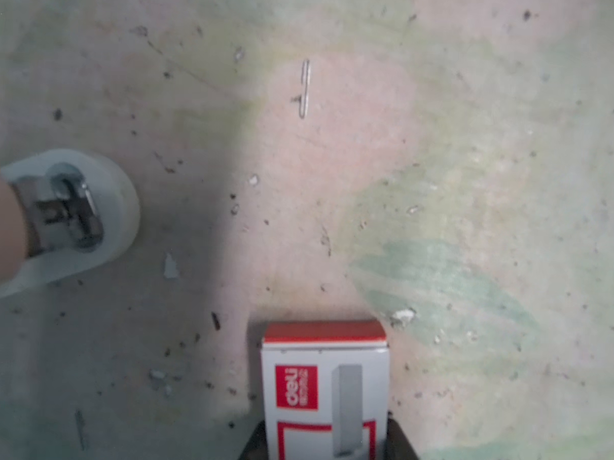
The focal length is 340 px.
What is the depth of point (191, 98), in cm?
8.4
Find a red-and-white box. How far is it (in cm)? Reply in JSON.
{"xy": [325, 364], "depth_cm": 7.9}
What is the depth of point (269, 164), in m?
0.086
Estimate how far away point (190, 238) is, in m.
0.090
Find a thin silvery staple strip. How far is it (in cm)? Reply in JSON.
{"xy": [305, 88], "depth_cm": 8.3}
